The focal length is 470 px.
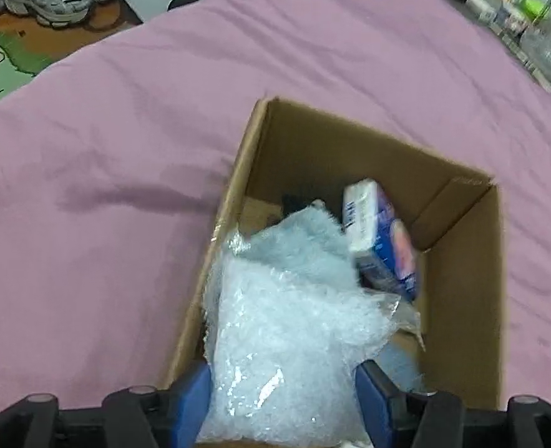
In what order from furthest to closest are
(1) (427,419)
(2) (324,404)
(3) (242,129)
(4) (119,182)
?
(3) (242,129) → (4) (119,182) → (2) (324,404) → (1) (427,419)

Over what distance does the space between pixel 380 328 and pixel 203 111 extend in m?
0.250

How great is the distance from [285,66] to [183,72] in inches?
3.60

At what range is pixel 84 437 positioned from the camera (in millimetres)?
87

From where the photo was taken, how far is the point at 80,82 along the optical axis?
1.086ft

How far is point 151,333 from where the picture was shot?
0.257 meters

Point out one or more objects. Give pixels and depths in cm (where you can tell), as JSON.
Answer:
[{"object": "clear bubble-wrap bag", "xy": [286, 343]}, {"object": "open cardboard box", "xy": [465, 280], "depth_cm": 26.2}, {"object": "light blue plush", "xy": [309, 249], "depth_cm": 22.8}]

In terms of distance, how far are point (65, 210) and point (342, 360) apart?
21.5 centimetres

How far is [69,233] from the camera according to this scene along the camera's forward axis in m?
0.272

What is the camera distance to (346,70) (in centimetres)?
41.8

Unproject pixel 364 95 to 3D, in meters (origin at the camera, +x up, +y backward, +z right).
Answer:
(0.116, -0.405, 0.080)

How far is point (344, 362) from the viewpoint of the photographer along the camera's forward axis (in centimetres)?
14.0

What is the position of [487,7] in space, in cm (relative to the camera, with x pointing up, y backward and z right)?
(37.7, -67.4, 35.7)

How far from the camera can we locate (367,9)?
1.586 feet

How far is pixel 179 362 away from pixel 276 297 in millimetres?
55

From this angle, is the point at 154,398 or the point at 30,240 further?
the point at 30,240

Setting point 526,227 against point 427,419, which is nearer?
point 427,419

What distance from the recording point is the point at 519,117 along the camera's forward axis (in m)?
0.471
